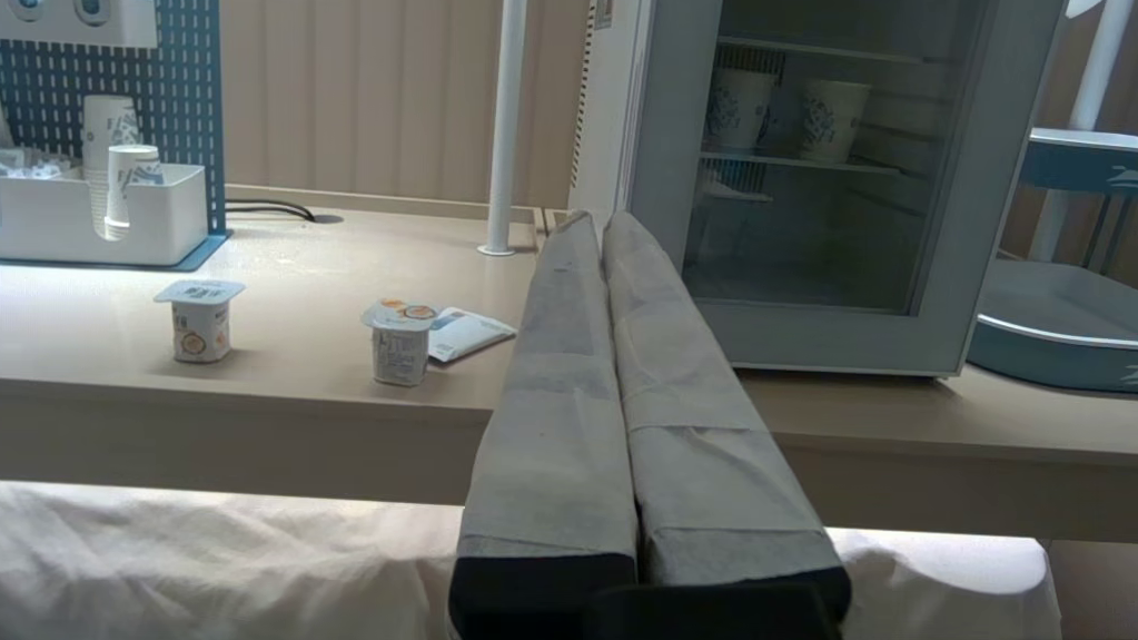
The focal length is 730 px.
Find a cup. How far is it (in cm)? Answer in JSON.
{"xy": [834, 99], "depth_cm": 80.0}
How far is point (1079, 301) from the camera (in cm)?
107.6
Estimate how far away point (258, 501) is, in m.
0.91
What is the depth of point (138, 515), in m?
0.89
